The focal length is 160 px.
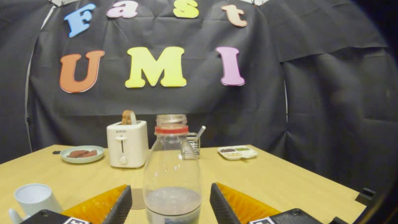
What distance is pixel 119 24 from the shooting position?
2.775 ft

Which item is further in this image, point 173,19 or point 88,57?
point 173,19

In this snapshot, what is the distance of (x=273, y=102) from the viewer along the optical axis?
1.014 metres

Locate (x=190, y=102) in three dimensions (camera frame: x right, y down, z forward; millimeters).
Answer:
(-42, -56, 887)

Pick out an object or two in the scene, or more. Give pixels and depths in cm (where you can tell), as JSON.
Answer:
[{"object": "wooden table", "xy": [284, 183], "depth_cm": 35.8}, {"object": "white divided tray", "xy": [237, 152], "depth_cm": 64.2}, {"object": "brown round coaster", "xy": [137, 198], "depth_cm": 28.0}, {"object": "small wire rack", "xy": [194, 145]}, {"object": "white cup", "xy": [35, 198]}, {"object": "green plate", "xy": [83, 160], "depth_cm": 43.5}]

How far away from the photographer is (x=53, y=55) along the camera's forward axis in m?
0.711

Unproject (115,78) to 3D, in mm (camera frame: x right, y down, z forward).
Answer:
(-466, -226, 811)

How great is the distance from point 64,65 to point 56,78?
0.363 feet

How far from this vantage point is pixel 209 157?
24.67 inches

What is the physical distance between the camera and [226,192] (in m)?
0.119

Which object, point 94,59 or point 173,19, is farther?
point 173,19

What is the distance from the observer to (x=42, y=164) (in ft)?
1.100

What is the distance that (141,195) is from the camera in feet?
0.967

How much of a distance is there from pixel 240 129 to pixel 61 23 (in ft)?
5.348

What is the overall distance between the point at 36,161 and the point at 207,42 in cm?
117.4

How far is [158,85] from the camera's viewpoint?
2.827 feet

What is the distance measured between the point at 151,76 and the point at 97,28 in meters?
0.608
